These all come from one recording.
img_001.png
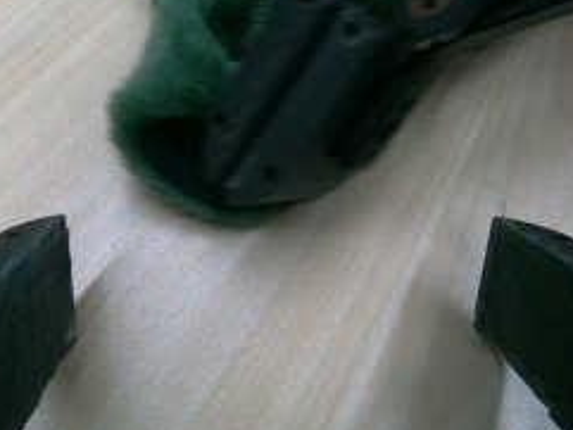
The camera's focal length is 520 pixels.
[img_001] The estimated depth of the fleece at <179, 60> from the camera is 9.5 centimetres.
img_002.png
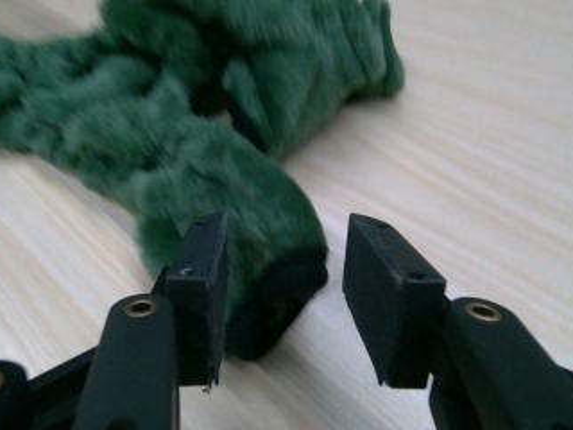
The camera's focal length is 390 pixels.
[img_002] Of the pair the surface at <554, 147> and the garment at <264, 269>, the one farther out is the surface at <554, 147>.
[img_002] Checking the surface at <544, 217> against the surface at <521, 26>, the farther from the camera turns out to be the surface at <521, 26>.
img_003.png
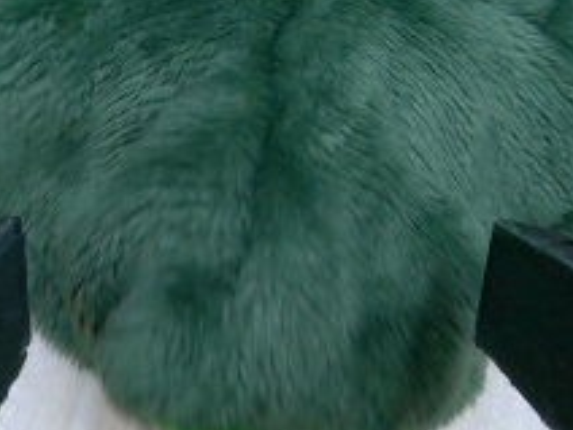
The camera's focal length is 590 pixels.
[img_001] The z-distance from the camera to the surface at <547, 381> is 7.9 centimetres.
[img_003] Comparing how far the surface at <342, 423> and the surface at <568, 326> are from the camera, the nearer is the surface at <568, 326>.
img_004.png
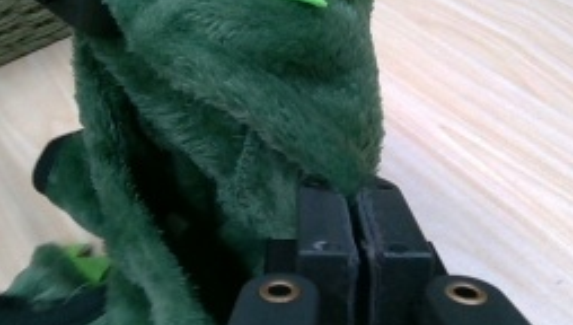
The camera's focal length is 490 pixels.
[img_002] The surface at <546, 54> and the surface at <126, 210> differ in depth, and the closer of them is the surface at <126, 210>.
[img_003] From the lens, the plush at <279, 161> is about 11.3 centimetres away.
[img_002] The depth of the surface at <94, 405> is 4.6 centimetres.
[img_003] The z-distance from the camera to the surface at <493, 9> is 13.4 centimetres.
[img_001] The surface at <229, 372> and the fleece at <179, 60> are 6.0 centimetres apart.
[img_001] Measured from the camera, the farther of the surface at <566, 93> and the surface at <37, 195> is the surface at <566, 93>.
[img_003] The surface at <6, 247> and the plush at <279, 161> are 5.2 centimetres apart.
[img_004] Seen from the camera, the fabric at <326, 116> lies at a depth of 9.6 centimetres.
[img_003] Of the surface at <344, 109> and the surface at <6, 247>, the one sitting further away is the surface at <344, 109>.
